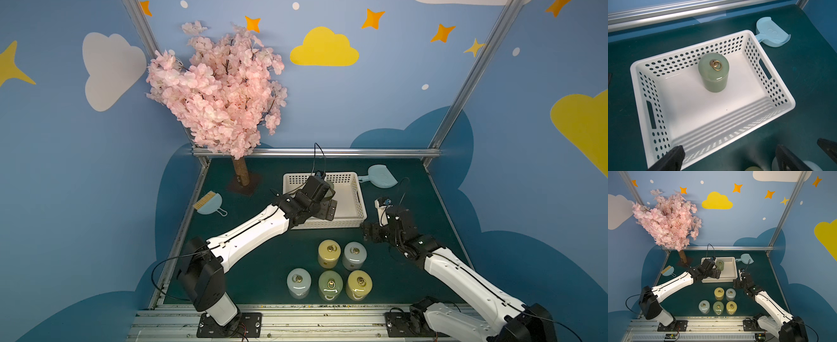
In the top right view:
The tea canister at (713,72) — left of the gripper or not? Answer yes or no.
yes
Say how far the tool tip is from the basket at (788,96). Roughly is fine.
about 21 centimeters
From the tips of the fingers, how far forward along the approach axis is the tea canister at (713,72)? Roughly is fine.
about 16 centimeters
